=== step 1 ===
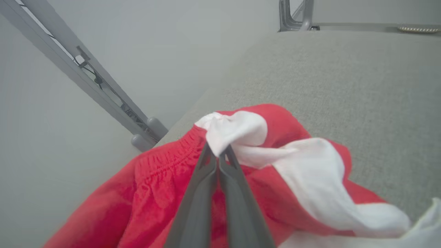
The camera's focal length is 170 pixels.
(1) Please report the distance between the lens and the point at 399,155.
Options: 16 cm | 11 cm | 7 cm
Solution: 16 cm
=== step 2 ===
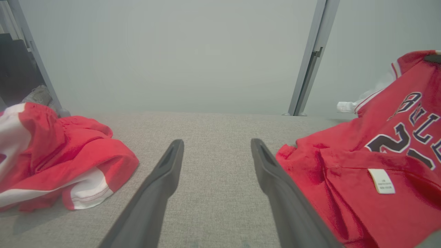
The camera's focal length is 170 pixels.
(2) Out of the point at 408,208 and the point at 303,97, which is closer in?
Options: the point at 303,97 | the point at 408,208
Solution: the point at 408,208
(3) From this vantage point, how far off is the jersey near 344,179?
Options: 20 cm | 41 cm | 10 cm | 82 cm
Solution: 20 cm
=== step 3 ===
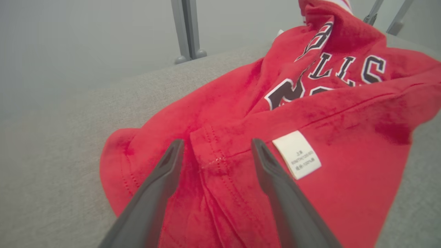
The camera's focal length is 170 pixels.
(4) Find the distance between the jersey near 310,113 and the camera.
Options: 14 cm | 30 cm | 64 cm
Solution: 14 cm
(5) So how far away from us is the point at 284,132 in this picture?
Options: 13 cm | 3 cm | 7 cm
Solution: 13 cm
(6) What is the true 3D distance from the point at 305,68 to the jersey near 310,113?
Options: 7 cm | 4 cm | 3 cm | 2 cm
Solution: 7 cm
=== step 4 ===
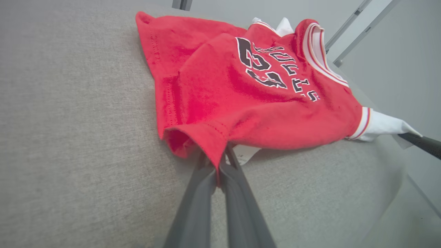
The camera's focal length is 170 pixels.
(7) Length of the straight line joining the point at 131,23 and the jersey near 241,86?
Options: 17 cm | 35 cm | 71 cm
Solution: 17 cm
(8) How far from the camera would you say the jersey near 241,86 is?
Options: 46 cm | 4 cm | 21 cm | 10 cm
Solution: 21 cm
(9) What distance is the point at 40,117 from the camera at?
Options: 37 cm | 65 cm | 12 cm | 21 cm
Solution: 12 cm
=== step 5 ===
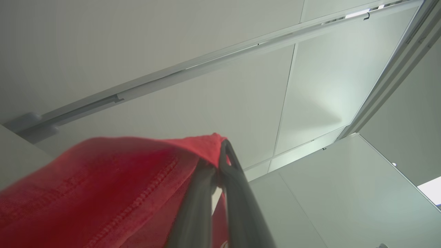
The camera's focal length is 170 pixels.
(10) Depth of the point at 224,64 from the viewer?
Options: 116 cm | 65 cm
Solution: 65 cm
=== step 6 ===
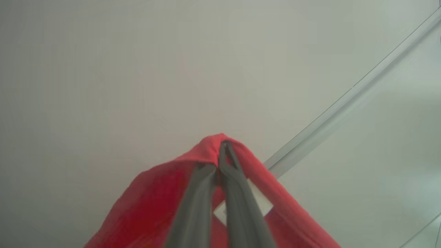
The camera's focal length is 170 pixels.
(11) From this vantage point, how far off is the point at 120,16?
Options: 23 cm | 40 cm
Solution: 23 cm
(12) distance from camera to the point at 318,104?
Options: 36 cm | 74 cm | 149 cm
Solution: 36 cm
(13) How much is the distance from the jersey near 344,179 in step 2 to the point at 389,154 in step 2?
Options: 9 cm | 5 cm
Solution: 9 cm
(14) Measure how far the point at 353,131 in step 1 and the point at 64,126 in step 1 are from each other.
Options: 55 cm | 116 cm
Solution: 55 cm
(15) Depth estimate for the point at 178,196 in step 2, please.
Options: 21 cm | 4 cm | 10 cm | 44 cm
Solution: 21 cm
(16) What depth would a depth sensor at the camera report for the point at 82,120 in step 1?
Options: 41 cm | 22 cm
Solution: 41 cm
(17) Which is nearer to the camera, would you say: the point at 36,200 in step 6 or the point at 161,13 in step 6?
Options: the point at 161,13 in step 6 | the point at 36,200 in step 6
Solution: the point at 161,13 in step 6
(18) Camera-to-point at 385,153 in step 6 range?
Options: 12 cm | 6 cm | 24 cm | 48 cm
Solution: 48 cm
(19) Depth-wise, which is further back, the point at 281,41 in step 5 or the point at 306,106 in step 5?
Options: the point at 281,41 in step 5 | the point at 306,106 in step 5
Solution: the point at 306,106 in step 5
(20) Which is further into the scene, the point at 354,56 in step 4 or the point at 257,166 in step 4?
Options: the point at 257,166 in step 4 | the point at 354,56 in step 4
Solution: the point at 354,56 in step 4
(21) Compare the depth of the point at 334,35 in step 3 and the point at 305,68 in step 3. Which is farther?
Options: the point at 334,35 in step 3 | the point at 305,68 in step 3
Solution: the point at 334,35 in step 3
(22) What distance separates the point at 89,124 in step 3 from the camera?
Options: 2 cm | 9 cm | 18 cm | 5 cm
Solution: 18 cm
